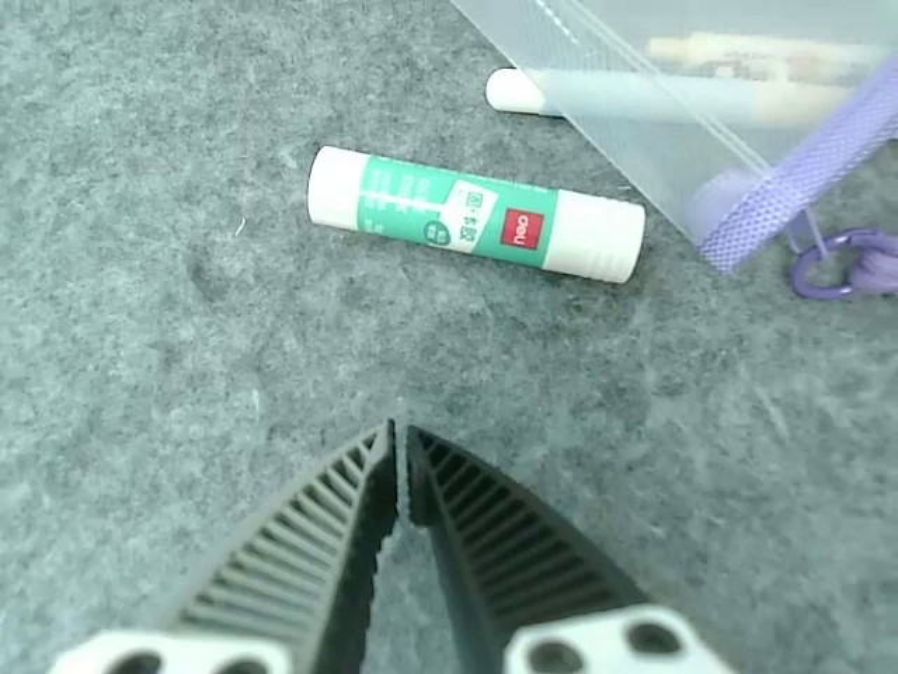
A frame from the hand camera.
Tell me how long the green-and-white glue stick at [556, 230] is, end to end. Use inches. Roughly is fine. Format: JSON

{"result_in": 3}

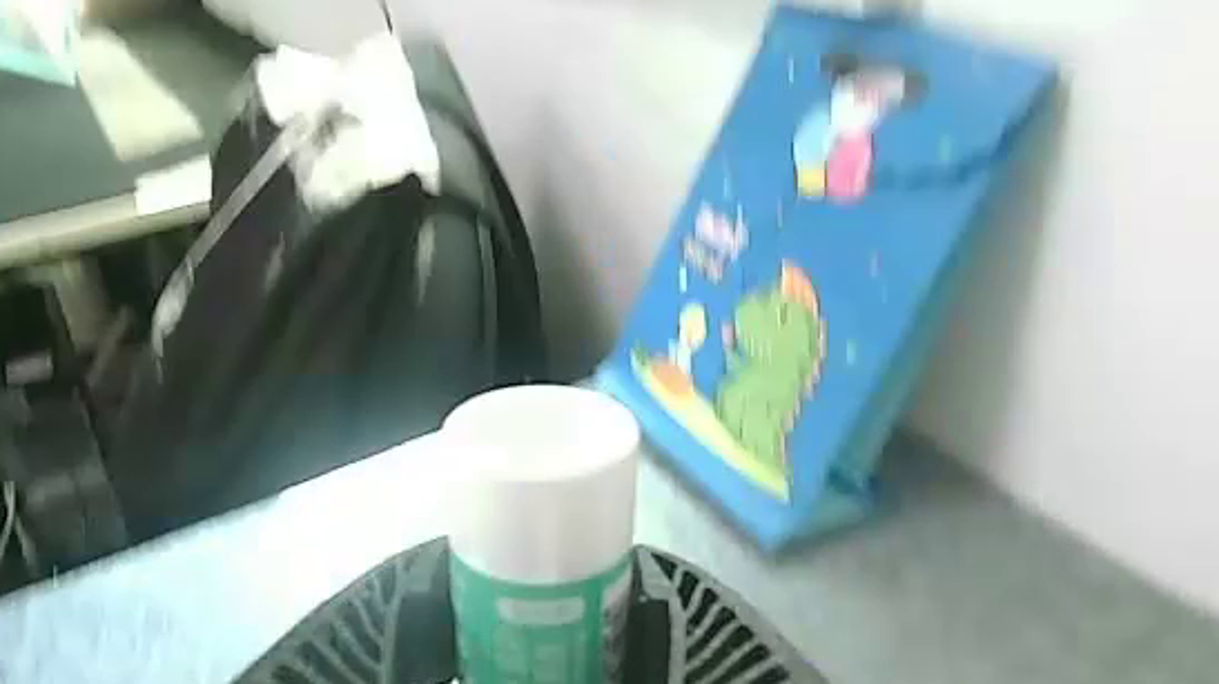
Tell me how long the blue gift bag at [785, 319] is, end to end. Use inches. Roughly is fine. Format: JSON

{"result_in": 11}

